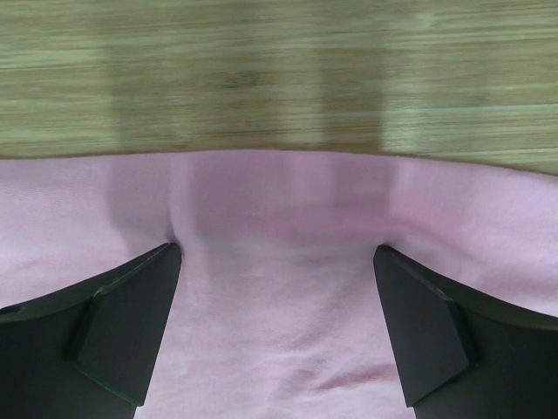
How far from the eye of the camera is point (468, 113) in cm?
13.2

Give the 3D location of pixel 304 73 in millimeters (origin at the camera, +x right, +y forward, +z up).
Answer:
(9, 130, 52)

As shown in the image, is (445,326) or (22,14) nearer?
(445,326)

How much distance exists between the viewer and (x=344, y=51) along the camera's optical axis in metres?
0.13

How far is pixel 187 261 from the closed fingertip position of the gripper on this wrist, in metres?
0.04

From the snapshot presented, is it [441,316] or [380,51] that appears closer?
[441,316]

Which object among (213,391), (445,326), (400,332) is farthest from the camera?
(213,391)

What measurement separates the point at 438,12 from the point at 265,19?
6.3cm

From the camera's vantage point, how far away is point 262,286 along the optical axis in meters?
0.16

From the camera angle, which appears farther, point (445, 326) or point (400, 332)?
point (400, 332)

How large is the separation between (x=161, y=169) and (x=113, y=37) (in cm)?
5.3

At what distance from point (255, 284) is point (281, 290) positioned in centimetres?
1.3

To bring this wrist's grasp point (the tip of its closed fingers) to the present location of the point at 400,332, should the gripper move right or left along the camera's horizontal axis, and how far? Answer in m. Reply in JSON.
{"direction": "right", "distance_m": 0.044}

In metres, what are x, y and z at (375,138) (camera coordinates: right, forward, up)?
(0.038, 0.137, 0.028)

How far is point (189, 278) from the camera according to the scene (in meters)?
0.16

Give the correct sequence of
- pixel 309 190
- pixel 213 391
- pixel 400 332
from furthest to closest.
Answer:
pixel 213 391
pixel 309 190
pixel 400 332

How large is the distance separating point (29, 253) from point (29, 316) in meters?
0.12

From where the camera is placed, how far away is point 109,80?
13.3cm

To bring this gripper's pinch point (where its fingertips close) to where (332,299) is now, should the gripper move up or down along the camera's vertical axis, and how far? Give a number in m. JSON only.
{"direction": "down", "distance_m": 0.025}

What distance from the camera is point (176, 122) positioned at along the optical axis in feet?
0.45

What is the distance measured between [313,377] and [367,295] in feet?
0.18

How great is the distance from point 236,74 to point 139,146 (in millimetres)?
50

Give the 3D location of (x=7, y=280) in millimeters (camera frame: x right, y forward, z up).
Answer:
(-130, 161, -34)

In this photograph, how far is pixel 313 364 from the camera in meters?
0.17

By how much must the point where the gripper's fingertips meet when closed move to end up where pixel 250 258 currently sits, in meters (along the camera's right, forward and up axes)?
(-0.011, 0.005, -0.004)

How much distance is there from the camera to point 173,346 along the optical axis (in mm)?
172

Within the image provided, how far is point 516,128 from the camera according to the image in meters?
0.13
